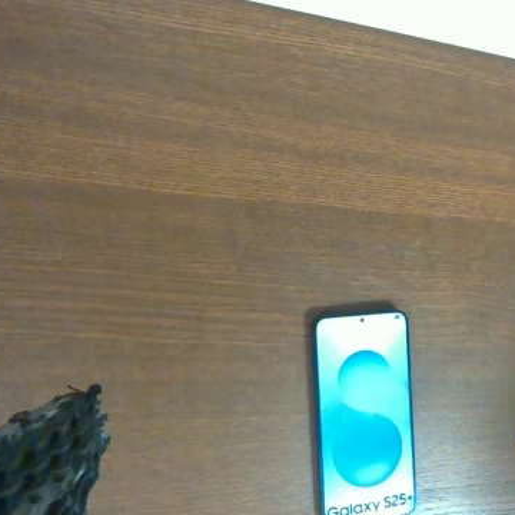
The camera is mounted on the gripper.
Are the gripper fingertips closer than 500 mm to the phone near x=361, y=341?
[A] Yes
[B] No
[A] Yes

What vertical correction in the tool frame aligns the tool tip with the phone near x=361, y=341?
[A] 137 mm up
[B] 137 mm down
[B] 137 mm down

